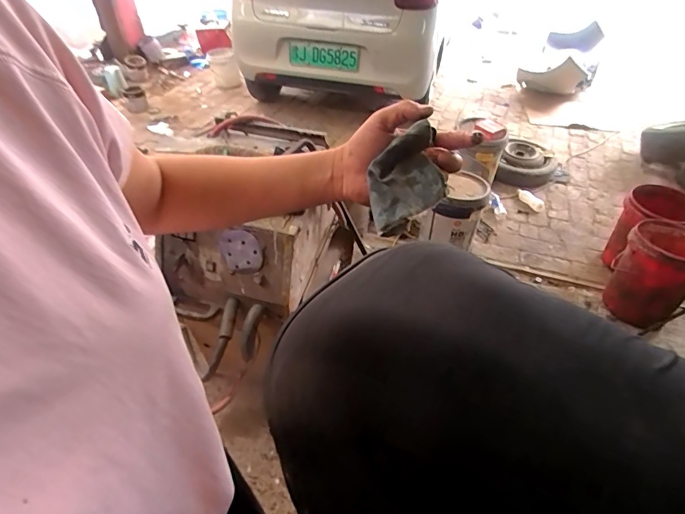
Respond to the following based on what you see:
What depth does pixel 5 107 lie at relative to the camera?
8.14 inches

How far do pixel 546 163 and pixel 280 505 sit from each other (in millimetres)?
2147

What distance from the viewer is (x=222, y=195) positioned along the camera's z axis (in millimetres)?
431

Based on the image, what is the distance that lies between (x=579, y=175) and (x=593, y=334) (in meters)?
2.349

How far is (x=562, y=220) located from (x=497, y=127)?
1.997 feet

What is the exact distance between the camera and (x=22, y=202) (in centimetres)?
19.6

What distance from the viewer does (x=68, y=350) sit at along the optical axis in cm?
20.9

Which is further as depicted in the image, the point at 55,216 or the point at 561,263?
the point at 561,263

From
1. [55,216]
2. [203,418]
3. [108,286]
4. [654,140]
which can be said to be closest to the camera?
[55,216]

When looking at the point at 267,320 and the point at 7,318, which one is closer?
the point at 7,318

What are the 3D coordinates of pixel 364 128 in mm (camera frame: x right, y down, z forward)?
(23, -130, 429)

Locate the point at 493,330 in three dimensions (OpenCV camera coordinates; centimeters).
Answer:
(16.8, 8.1, 45.9)

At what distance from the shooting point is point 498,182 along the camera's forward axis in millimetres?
2480

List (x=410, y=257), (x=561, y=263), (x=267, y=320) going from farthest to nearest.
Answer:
1. (x=561, y=263)
2. (x=267, y=320)
3. (x=410, y=257)

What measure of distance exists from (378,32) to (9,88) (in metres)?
2.664

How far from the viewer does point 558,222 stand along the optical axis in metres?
2.192

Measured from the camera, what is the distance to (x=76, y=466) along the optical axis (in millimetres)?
215

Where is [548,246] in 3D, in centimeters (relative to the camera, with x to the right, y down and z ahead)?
(103.0, -5.3, 205.4)

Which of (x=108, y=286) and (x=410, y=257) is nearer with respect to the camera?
(x=108, y=286)

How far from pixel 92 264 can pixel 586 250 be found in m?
2.254

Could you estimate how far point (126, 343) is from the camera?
24.1 cm

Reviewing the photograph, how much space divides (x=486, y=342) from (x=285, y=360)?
27.6 centimetres

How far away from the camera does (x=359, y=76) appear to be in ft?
8.964
